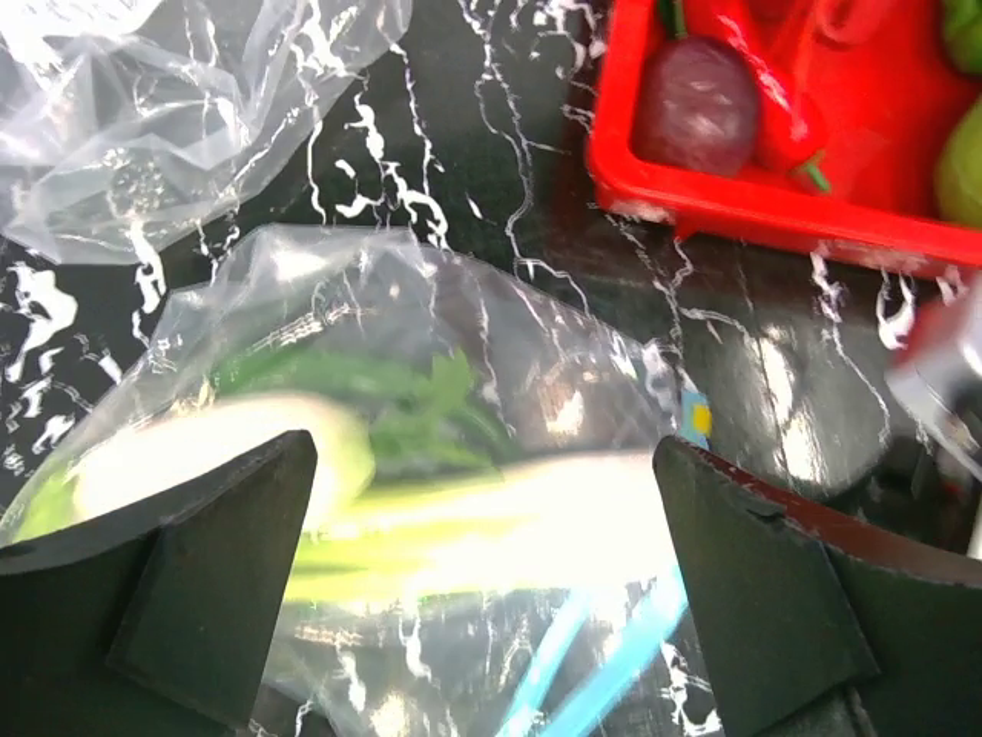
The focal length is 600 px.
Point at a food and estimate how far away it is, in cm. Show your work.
Pixel: (697, 118)
Opposite edges: (641, 92), (759, 116)
Span in pixels = √((759 − 641)² + (116 − 92)²) = 120 px
True span ≈ 5.0 cm
Depth = focal length × true span ÷ span in pixels = 600 × 5.0 ÷ 120 = 25.0 cm
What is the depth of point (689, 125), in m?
0.24
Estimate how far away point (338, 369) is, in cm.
30.1
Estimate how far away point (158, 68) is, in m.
0.27
